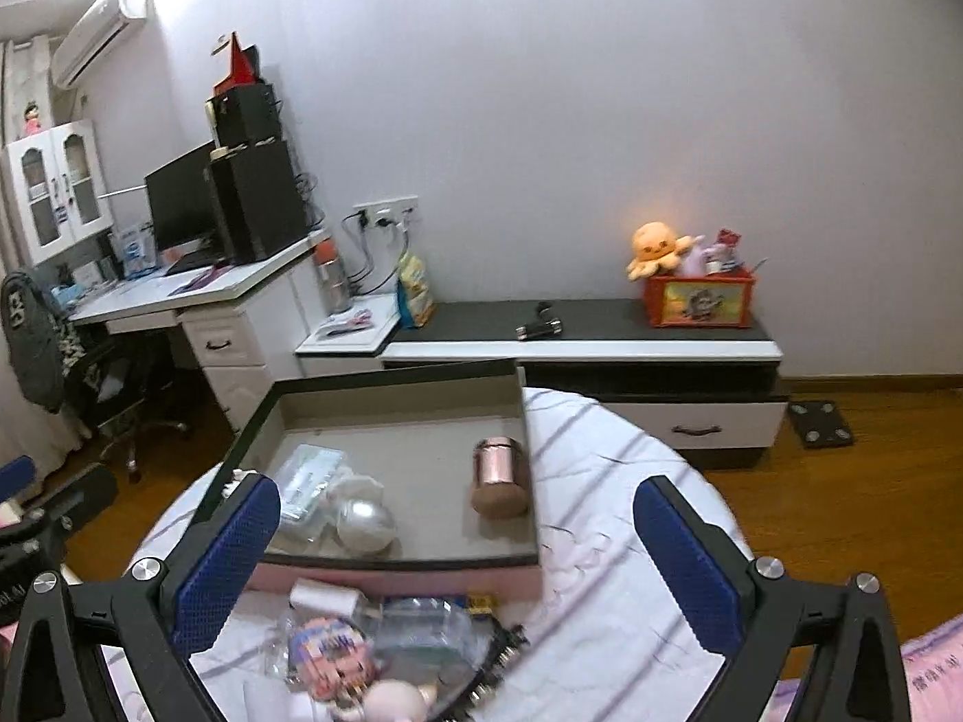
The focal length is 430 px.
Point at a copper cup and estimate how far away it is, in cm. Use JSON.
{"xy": [500, 480], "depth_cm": 30.5}
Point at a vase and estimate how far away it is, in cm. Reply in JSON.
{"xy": [363, 518], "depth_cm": 29.1}
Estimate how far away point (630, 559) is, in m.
0.267
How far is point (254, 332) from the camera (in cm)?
112.3
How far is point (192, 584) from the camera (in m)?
0.062
